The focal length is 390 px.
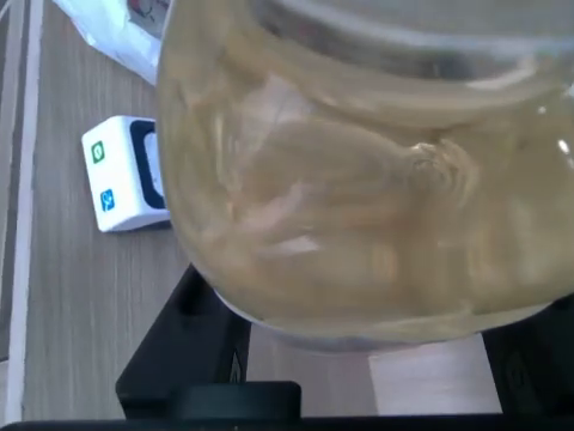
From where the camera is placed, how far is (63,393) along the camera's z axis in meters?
0.32

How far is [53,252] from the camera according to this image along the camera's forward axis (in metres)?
0.34

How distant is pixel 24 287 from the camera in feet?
1.04

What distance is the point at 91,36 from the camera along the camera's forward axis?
1.341 feet

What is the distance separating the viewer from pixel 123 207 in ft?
1.15

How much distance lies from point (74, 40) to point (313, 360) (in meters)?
0.46

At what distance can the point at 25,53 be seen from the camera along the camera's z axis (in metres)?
0.47

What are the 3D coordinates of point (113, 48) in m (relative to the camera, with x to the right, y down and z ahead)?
(-0.178, -0.172, 0.416)

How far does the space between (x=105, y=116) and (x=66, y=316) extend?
20.1cm

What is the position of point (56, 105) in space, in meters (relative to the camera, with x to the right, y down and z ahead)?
(-0.212, -0.102, 0.380)

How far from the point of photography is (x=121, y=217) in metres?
0.35

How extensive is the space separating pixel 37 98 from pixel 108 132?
0.07 meters

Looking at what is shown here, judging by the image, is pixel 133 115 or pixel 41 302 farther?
pixel 133 115

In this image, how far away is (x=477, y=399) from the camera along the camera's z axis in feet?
1.54

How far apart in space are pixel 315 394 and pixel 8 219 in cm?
39.0

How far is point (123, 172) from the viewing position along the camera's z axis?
1.155 feet

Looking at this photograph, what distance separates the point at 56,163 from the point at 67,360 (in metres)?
0.17

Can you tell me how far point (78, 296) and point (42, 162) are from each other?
4.71 inches

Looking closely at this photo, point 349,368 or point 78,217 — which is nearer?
point 78,217

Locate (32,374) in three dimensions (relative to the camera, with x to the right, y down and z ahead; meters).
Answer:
(-0.187, 0.118, 0.305)
